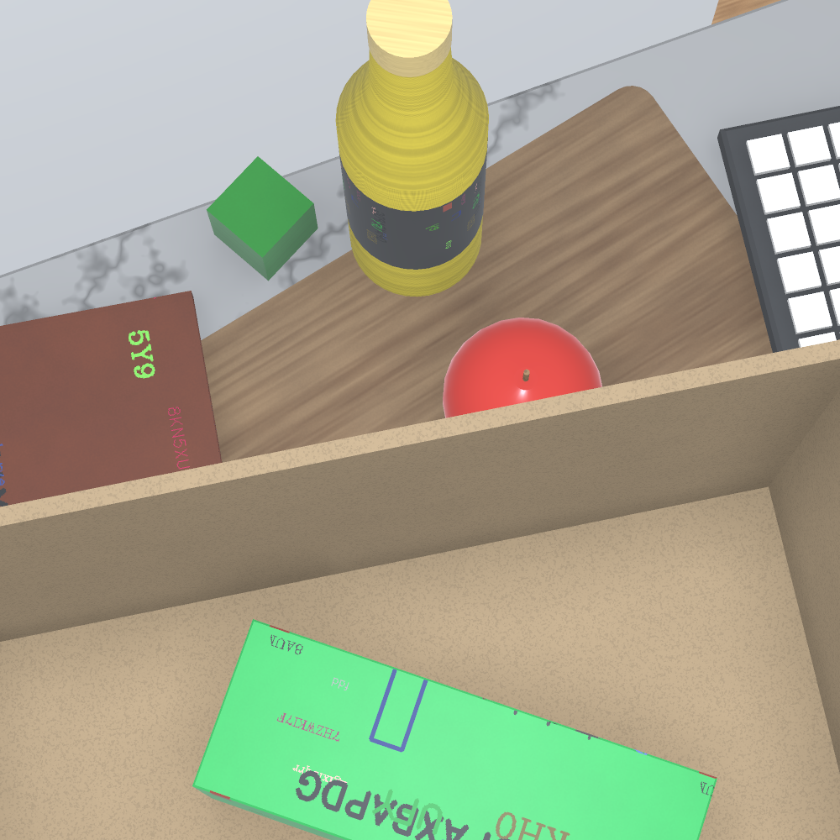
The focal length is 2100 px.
the bottle at [413, 151]-to-spot at [548, 558] depth gap (mm) ... 121
the box at [424, 758] distance from viewpoint (mm) ... 823
measured depth of the spot at [68, 7] (mm) ... 1315
the cube at [263, 217] depth (from camera) (mm) ... 923
